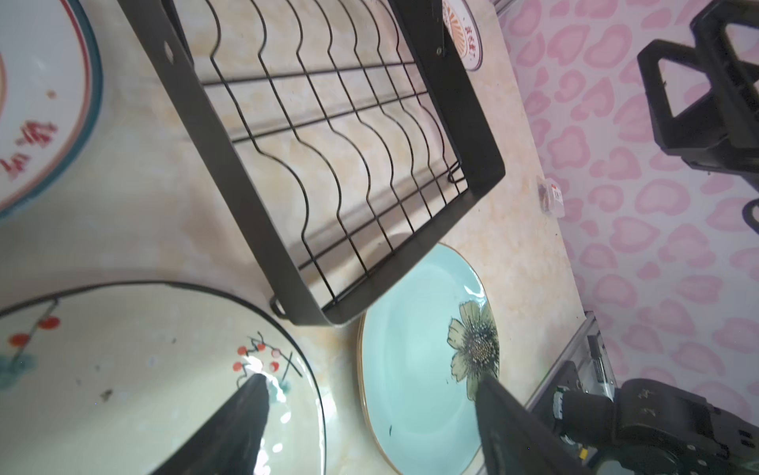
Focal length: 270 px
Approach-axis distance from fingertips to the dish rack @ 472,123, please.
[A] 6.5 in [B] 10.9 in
[B] 10.9 in
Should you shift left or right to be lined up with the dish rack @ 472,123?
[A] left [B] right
[B] right
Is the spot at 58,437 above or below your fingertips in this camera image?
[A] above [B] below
[B] below
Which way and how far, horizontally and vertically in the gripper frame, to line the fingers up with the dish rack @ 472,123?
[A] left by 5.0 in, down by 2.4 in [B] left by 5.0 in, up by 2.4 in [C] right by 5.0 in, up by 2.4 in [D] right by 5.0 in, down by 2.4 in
[C] right by 5.0 in, up by 2.4 in
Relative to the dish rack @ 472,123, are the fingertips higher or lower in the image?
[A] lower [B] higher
[A] lower
